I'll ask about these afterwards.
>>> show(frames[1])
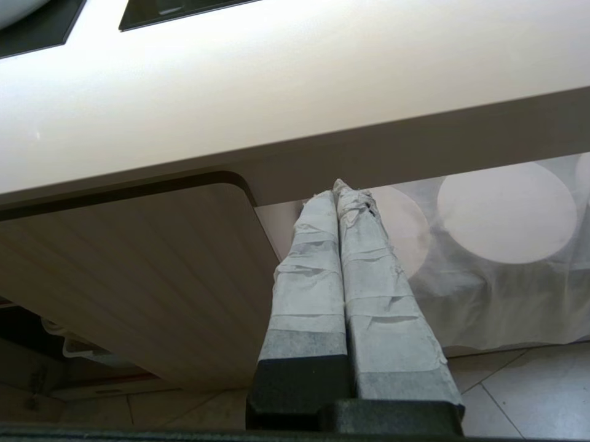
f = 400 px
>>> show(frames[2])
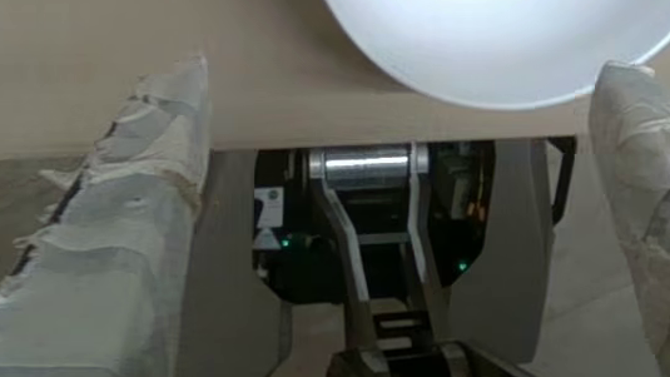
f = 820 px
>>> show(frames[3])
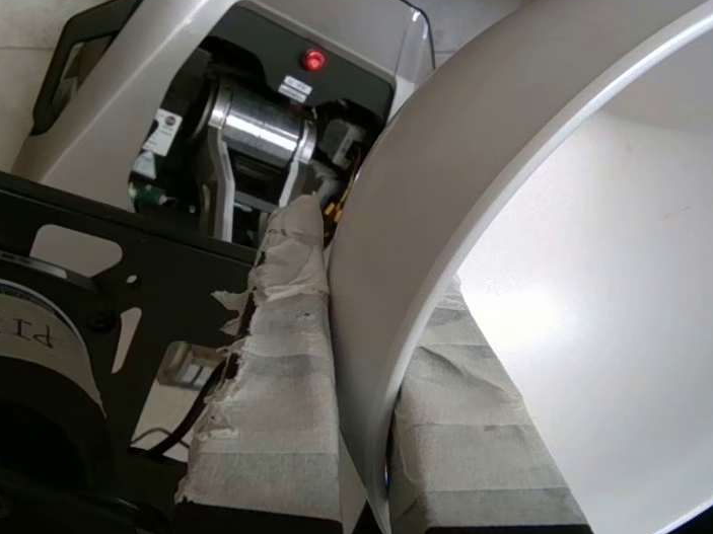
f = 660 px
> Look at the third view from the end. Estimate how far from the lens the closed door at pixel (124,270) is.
Approximately 52.8 cm
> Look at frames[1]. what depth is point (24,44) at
Approximately 57.8 cm
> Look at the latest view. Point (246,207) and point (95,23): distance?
Approximately 30.6 cm
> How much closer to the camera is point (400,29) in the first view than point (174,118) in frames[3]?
44.4 cm
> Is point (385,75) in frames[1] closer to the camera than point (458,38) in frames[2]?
No
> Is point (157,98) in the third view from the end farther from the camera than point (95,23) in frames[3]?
No
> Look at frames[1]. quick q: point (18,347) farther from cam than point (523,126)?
Yes
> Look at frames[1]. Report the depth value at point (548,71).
Approximately 34.4 cm
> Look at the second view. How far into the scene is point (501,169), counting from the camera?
Approximately 111.2 cm
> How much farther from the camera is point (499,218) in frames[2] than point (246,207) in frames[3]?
22.0 cm
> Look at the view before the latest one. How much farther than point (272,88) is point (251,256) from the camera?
Approximately 81.5 cm
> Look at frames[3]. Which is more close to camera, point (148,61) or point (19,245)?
Point (19,245)
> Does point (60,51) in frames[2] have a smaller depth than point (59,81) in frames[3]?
Yes
